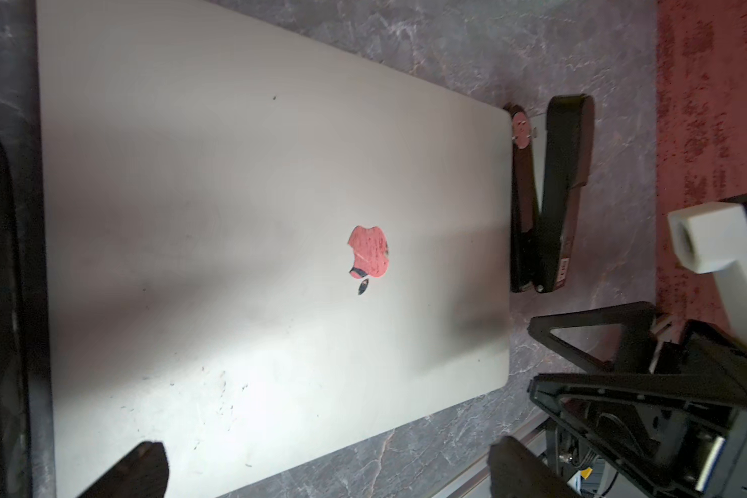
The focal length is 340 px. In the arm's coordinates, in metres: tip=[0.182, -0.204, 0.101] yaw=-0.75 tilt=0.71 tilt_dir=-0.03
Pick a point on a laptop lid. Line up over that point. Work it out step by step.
Laptop lid: at (266, 226)
Going straight down, the gripper lands at: (236, 371)
Offset right in the image ~ 0.016 m
Offset up in the image ~ 0.066 m
Image right, in the arm's axes = (cos(yaw), sin(yaw)) = (cos(-0.75), sin(-0.75)) = (0.732, -0.682)
Image up, in the arm's axes = (-sin(yaw), cos(yaw)) = (0.682, 0.732)
Move = offset right * image right + offset up * image up = 0.016 * (0.732, -0.682) + 0.066 * (0.682, 0.732) = (0.057, 0.037) m
New position = tip + move = (0.182, -0.204) + (0.057, 0.037) = (0.239, -0.167) m
Length of the move = sqrt(0.057**2 + 0.037**2) = 0.068 m
Lined up already (within 0.02 m)? 0.068 >= 0.02, so no
